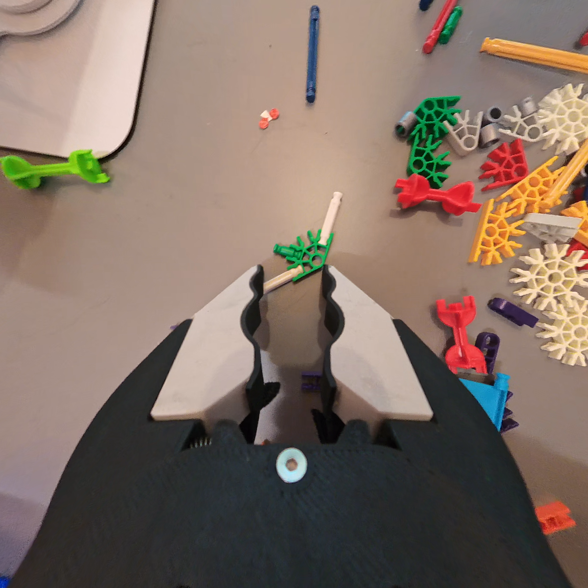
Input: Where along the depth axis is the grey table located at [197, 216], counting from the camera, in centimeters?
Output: 16.0 cm
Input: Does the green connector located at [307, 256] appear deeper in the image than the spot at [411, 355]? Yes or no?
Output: Yes
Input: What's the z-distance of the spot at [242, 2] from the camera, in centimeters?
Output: 15.8 cm
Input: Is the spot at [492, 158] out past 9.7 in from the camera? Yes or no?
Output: No
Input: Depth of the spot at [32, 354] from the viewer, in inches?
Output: 6.5 in
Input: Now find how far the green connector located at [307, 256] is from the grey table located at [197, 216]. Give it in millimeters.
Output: 76 mm
